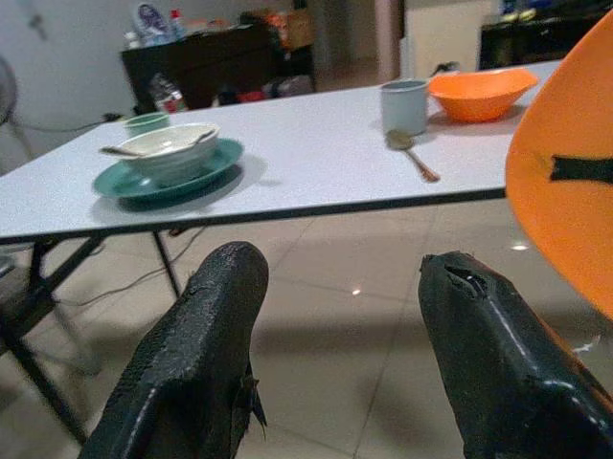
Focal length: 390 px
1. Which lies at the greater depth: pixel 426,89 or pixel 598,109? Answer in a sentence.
I'd go with pixel 426,89.
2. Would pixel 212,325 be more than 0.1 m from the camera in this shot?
No
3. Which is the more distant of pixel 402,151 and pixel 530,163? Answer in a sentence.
I think pixel 402,151.
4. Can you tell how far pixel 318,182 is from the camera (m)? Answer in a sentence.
It's roughly 0.527 m from the lens.
